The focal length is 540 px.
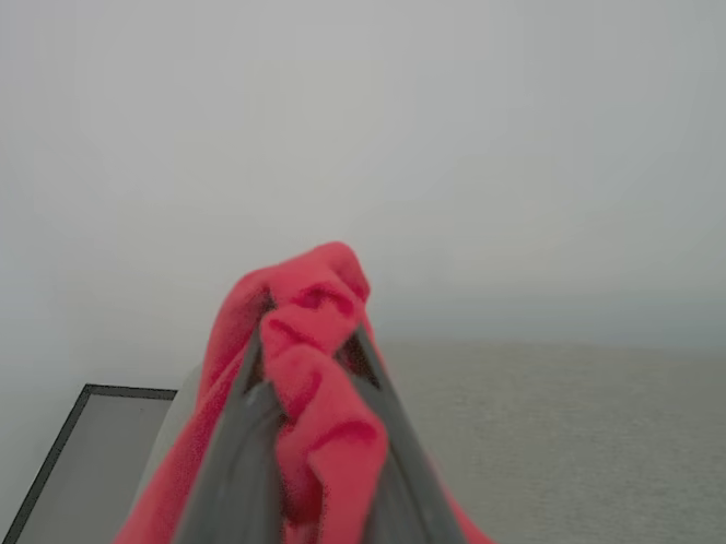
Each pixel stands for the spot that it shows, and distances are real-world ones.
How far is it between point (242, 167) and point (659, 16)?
0.395 m

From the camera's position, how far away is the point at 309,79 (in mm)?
485

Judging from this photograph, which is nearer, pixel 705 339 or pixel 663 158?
pixel 663 158

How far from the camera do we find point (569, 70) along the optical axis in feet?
1.477

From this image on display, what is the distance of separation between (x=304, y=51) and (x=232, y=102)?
0.094 m

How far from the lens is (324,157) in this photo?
1.788ft

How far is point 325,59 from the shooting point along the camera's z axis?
18.54 inches

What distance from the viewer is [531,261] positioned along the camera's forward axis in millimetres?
598

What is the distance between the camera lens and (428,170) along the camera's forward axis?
0.537 metres

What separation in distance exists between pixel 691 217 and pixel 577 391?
19.9 centimetres

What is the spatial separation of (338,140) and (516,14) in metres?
0.194

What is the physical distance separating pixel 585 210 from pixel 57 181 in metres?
0.579

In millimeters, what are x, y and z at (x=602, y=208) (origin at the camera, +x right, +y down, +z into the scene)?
(229, -62, 538)

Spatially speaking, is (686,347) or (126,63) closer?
(126,63)

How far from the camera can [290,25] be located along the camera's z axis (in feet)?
1.484

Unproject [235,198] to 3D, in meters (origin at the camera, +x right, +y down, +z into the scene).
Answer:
(-0.143, -0.081, 0.592)

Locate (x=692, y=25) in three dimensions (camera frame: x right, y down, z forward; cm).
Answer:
(25.0, -18.7, 41.3)

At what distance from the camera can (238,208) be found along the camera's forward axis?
23.66 inches

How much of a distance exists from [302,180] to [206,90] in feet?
0.443

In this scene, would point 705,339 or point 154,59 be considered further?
point 705,339

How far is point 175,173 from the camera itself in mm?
578
